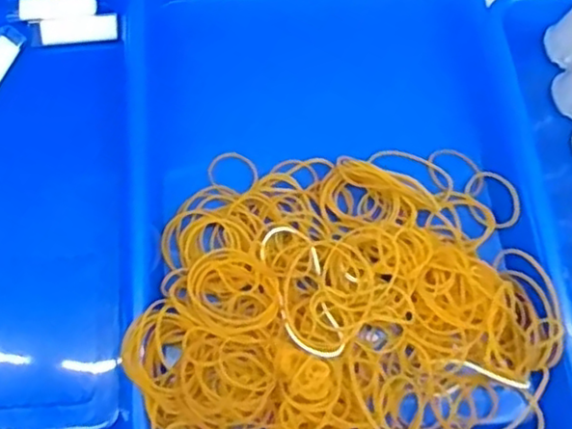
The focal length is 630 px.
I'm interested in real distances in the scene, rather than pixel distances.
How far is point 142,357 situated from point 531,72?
333mm

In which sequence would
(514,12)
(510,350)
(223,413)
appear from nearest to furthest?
(223,413)
(510,350)
(514,12)

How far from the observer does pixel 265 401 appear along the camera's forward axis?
35.8 cm

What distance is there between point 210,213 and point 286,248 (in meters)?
0.053

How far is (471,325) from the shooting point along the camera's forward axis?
378 mm

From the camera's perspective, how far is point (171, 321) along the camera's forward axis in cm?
36.6

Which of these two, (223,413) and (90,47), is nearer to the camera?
(223,413)

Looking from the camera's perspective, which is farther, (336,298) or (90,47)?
(90,47)

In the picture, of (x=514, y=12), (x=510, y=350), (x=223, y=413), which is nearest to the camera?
(x=223, y=413)

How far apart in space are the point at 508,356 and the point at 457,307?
0.044 meters

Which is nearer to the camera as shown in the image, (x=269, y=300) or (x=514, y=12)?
(x=269, y=300)

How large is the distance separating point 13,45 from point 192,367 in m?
0.260

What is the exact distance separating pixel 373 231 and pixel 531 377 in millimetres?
117

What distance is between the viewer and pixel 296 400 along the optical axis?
14.02 inches

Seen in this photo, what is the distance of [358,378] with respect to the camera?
37.8cm

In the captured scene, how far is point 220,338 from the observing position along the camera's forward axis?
1.211 feet

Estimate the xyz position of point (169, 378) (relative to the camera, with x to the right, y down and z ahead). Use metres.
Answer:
(-0.066, 0.090, 0.356)

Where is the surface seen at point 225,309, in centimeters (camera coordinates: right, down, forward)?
(-3.7, 5.5, 37.6)

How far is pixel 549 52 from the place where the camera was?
1.510 feet

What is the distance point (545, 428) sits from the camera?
383 mm

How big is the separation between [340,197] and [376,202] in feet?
0.074

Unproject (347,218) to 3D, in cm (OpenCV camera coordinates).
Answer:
(3.7, 0.1, 41.2)

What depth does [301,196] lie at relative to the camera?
40.5 centimetres
